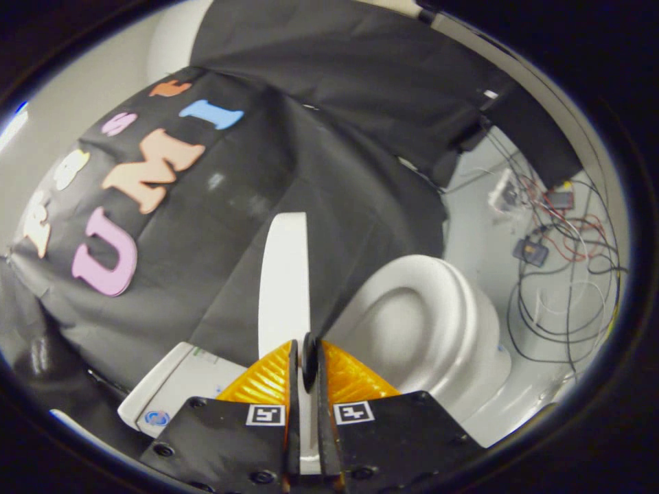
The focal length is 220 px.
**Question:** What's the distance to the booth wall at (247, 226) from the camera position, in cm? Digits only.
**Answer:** 63.5

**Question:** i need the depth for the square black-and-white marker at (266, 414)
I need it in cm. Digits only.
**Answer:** 5.7

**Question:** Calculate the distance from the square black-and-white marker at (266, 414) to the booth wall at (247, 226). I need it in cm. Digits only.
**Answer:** 63.5

